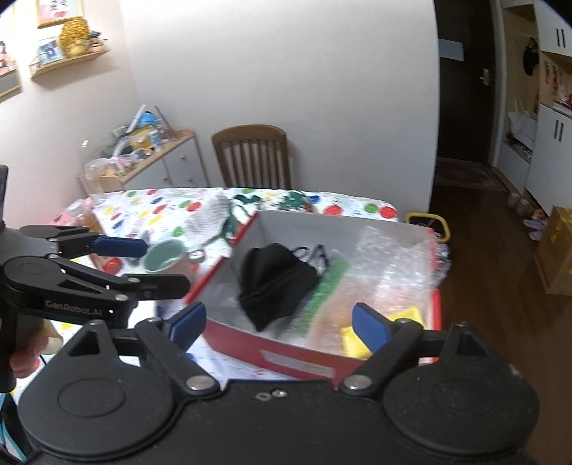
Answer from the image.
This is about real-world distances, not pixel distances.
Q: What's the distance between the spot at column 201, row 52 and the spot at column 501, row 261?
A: Approximately 2.126 m.
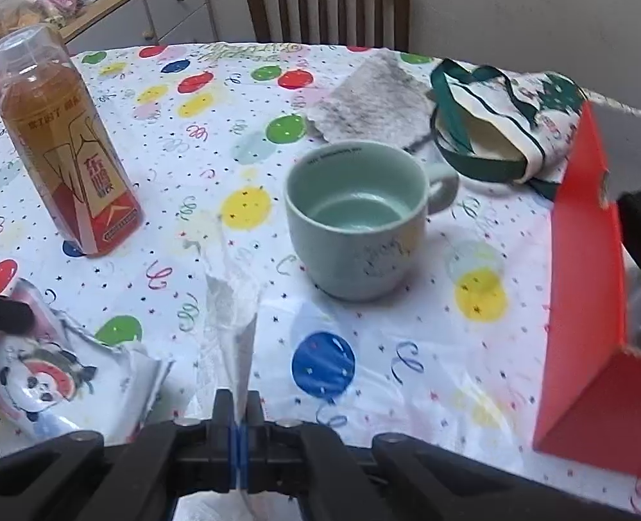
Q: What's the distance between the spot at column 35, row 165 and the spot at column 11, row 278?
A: Approximately 0.118 m.
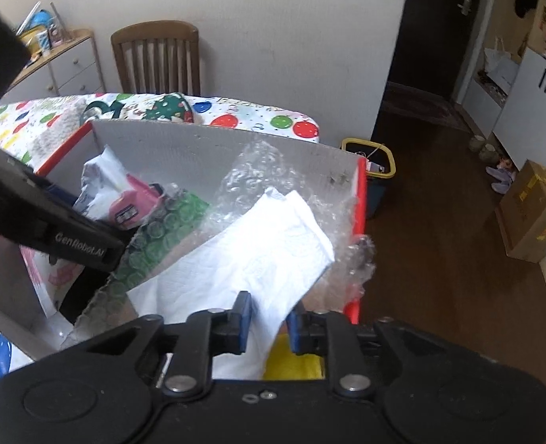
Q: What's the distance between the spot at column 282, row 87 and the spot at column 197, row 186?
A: Approximately 0.988 m.
